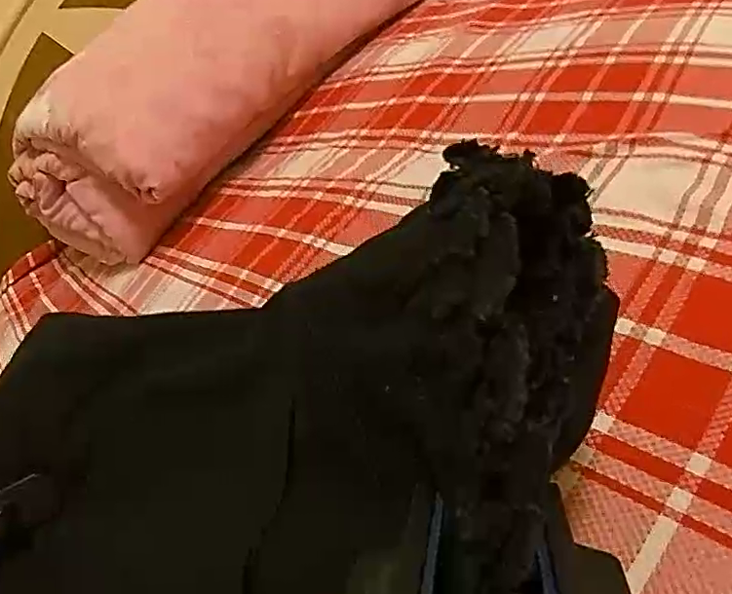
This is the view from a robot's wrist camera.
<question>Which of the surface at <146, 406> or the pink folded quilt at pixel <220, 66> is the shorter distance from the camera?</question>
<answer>The surface at <146, 406> is the nearer one.</answer>
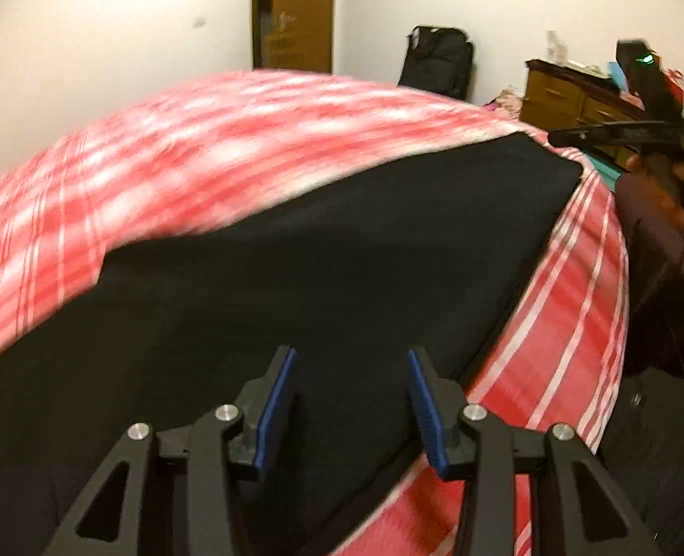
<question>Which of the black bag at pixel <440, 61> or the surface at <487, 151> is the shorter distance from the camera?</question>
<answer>The surface at <487, 151> is the nearer one.</answer>
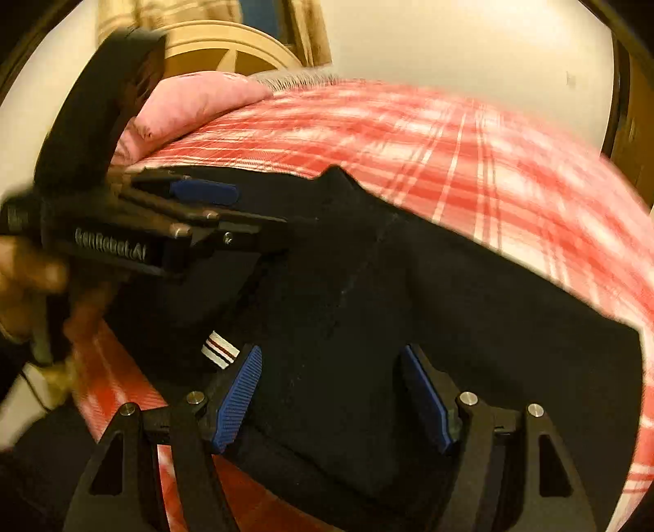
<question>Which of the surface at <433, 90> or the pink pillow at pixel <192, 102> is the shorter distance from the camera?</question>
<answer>The pink pillow at pixel <192, 102> is the nearer one.</answer>
